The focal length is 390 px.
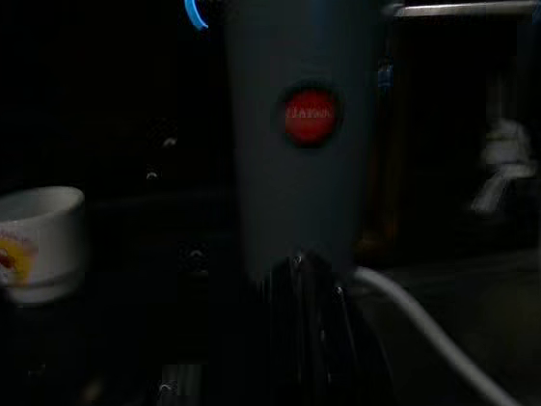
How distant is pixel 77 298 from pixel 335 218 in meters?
0.239

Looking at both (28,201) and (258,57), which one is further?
(28,201)

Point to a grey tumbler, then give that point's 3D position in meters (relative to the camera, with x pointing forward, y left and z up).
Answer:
[299, 108], at (0.275, -0.021, 0.067)

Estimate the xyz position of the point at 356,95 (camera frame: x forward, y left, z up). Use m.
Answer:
(0.281, -0.063, 0.078)

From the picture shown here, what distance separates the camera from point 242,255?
411 millimetres

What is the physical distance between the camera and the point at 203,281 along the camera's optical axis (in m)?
0.374

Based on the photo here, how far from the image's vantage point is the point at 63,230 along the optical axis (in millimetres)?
327

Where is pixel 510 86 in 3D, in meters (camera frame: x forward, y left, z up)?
(0.402, -0.255, 0.124)

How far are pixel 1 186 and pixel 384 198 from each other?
391 millimetres

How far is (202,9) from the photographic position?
0.375 metres

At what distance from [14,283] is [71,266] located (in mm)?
47

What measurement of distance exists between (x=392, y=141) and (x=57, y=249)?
1.043ft

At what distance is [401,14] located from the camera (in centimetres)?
27.6

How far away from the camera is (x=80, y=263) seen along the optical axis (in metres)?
0.350

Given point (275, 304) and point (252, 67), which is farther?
point (252, 67)

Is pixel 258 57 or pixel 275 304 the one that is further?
pixel 258 57

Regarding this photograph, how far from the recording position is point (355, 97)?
0.282 m

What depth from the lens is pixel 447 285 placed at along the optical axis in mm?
404
